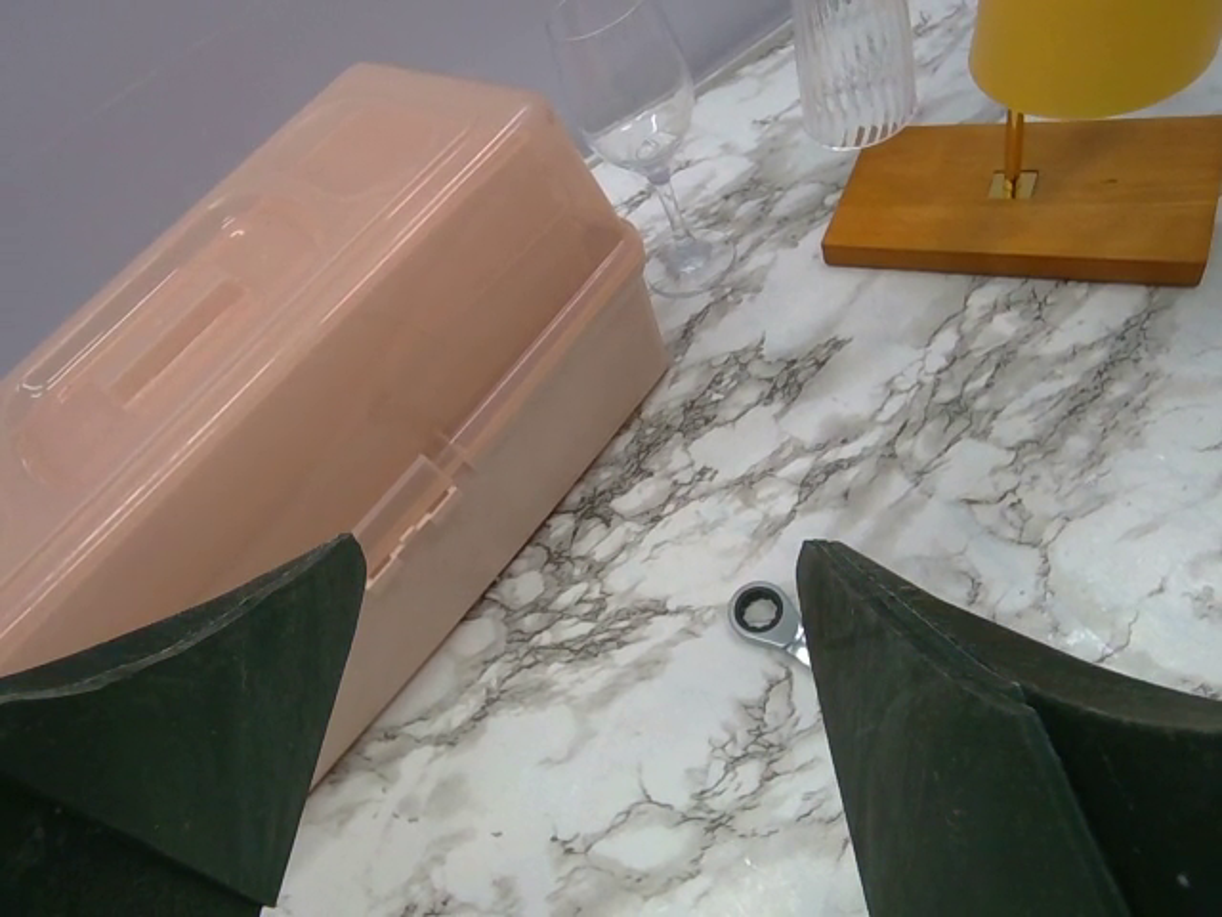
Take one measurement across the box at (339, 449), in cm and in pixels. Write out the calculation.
Actual size: about 26.7 cm
Edge pixels: (133, 261), (488, 584)
Size in pixels = sqrt((488 - 133)^2 + (584 - 261)^2) = 480 px
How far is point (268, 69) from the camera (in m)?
0.544
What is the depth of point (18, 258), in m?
0.550
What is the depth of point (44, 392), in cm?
37.2
